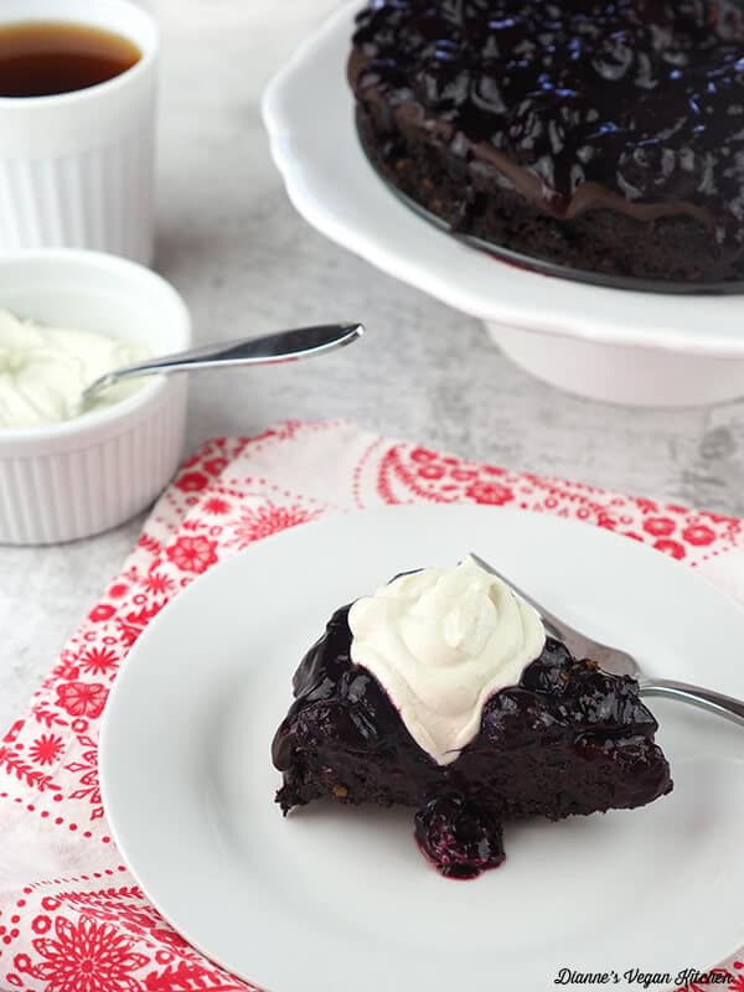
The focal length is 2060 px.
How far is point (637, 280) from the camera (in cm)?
70.0
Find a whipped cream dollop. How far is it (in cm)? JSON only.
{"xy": [445, 649], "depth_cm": 56.4}
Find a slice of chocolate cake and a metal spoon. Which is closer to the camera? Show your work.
Slice of chocolate cake: pixel (504, 752), depth ≈ 56.2 cm
Metal spoon: pixel (236, 354), depth ≈ 70.0 cm
Compare the depths: 56.2 < 70.0
Answer: slice of chocolate cake
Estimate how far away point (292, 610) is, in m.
0.633
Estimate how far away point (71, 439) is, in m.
0.674
